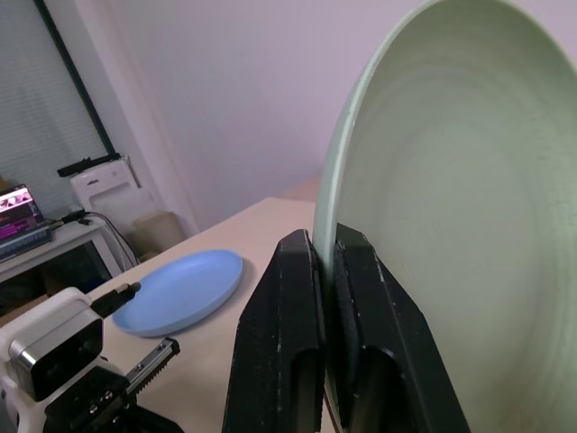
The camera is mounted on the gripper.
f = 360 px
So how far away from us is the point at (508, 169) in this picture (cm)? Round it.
16 cm.

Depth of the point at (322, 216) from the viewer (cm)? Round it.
8 cm.

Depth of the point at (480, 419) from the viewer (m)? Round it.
0.13 m.

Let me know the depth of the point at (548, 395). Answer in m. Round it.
0.15 m.

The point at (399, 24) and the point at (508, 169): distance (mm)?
98 mm.

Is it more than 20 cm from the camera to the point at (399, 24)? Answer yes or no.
No.

